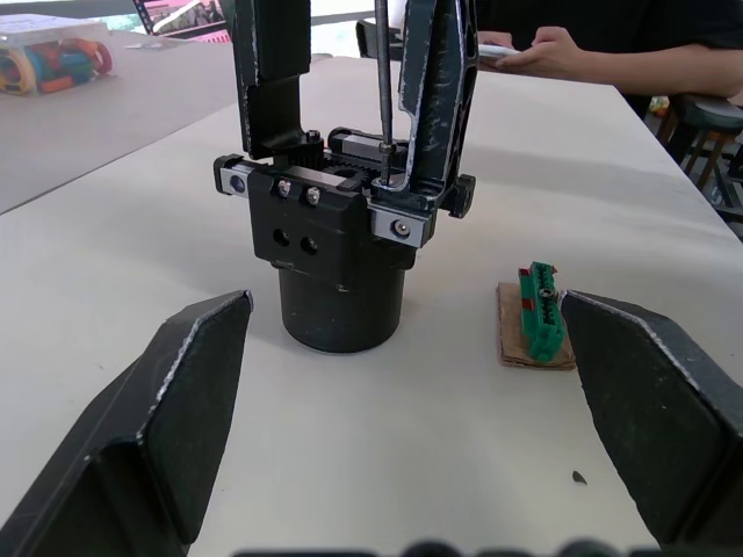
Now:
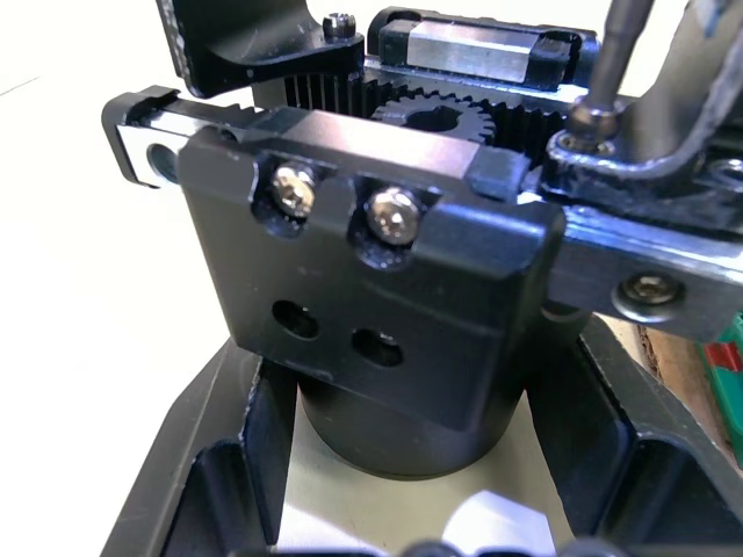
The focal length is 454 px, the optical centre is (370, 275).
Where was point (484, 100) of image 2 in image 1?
[368, 168]
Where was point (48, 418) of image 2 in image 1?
[144, 331]
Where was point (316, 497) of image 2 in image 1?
[290, 367]
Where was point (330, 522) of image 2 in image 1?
[296, 377]
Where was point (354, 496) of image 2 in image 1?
[310, 367]
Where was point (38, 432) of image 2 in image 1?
[140, 337]
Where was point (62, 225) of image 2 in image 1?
[142, 240]
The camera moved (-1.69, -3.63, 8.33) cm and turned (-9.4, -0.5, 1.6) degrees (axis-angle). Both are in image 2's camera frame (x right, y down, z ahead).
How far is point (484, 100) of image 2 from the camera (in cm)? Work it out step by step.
Same point in image 1: (368, 168)
Lens distortion: small
With the camera's turn undone = (368, 168) rotated by (9.4, 0.5, -1.6) degrees = (368, 86)
Shift in x = 368 - 484 = -116 px
Pixels from centre = 368 - 370 = -2 px
Depth = (focal length * move right - pixels from centre * move ahead) / shift = (454 * (-1.69) - (-2) * 8.33) / (-116) = (-767.26 - (-16.66)) / (-116) = -750.6 / (-116) = 6.5 cm
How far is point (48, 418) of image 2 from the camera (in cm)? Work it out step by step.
Same point in image 1: (144, 331)
Lens distortion: too large to triangulate
Depth by eye ≈ 9.8 cm
